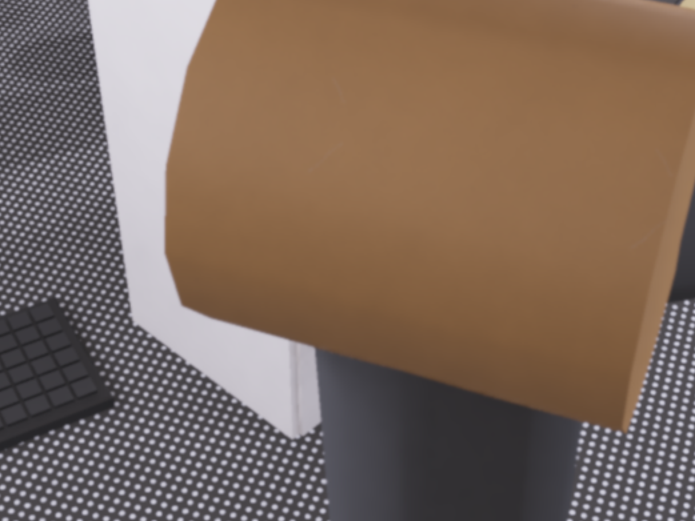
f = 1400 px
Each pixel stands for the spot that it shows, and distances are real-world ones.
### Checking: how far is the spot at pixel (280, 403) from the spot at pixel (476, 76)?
773 mm

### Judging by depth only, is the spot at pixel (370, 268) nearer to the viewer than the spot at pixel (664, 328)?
Yes

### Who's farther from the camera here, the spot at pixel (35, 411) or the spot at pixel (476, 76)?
The spot at pixel (35, 411)

